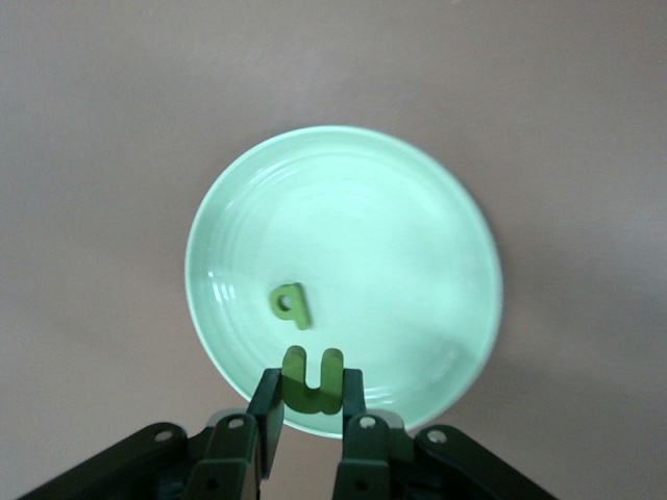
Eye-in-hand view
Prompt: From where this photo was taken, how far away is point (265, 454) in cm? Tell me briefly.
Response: I'd say 13 cm.

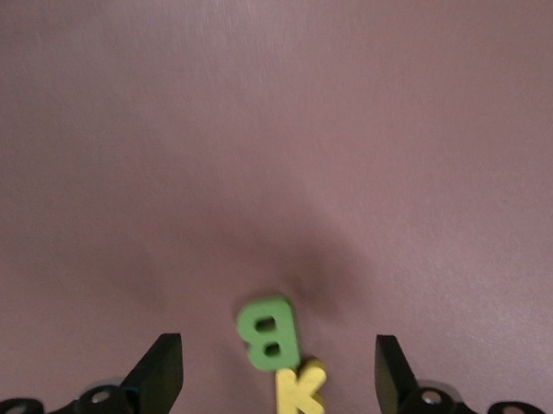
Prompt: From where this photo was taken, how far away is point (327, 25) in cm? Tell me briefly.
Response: I'd say 18 cm.

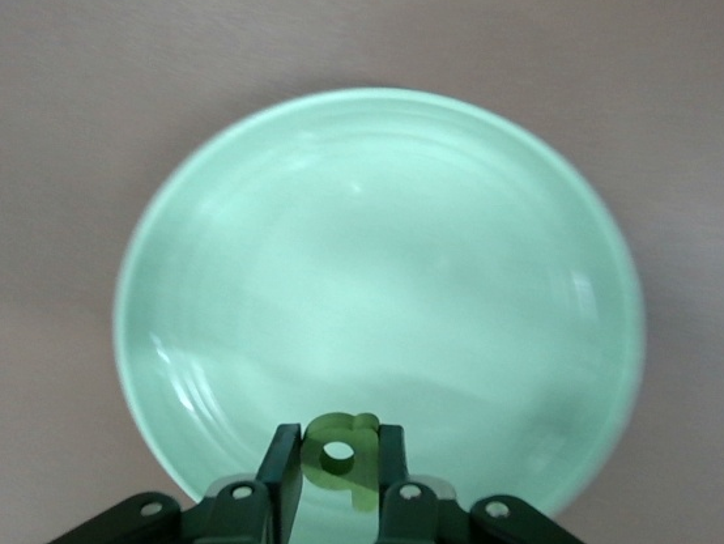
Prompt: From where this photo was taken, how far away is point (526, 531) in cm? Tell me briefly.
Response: I'd say 10 cm.

